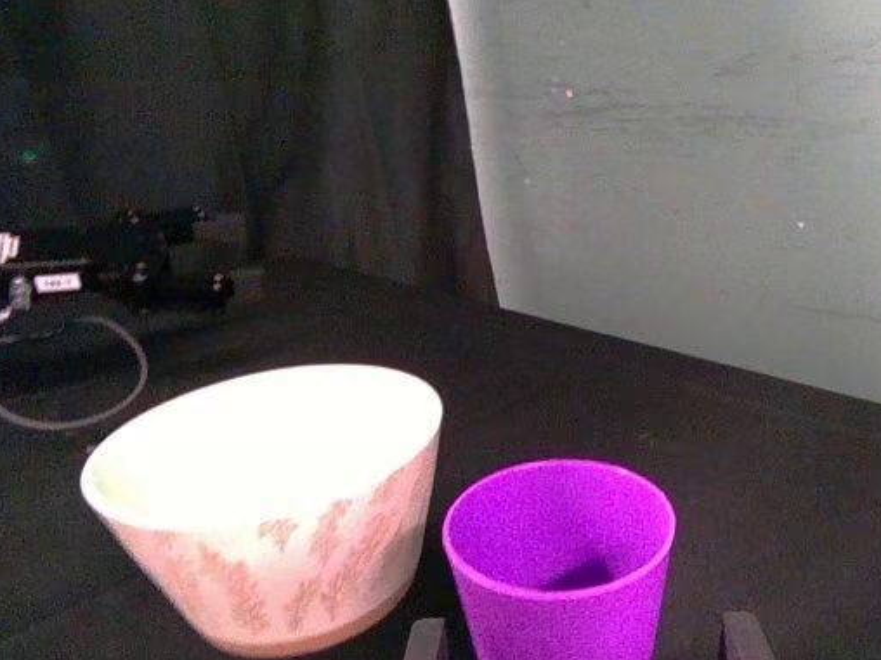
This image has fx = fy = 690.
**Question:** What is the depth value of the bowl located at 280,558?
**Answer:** about 8.6 in

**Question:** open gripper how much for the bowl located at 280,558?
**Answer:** about 4.2 in

